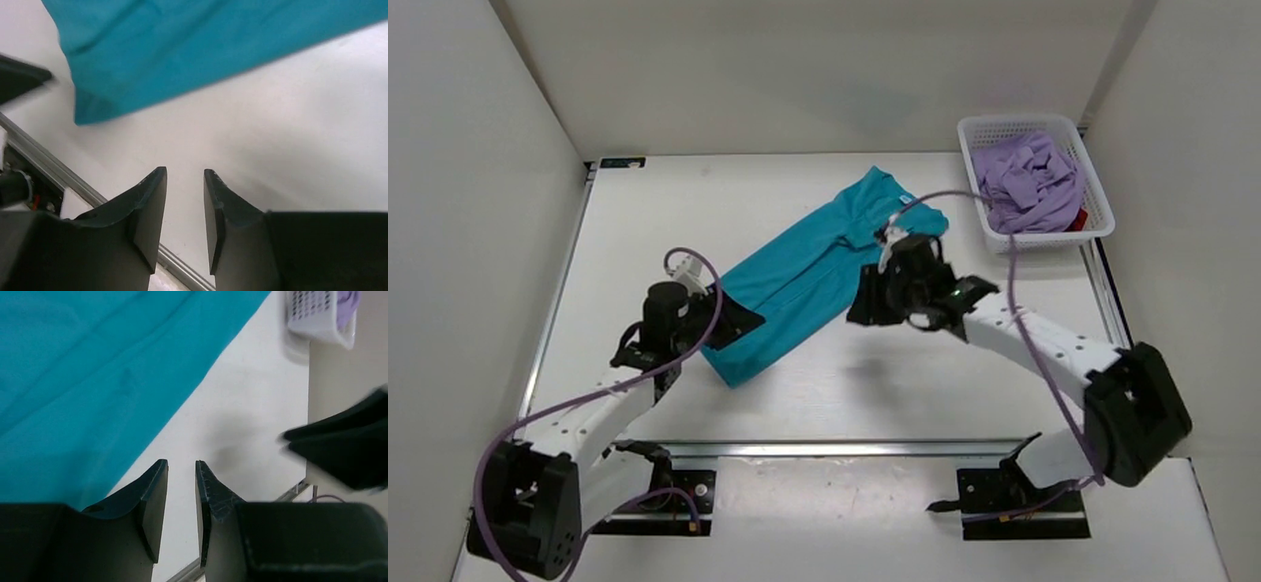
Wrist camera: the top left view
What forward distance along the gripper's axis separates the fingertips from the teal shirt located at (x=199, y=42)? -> 17.1 cm
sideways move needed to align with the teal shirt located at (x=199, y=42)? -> 1.2 cm right
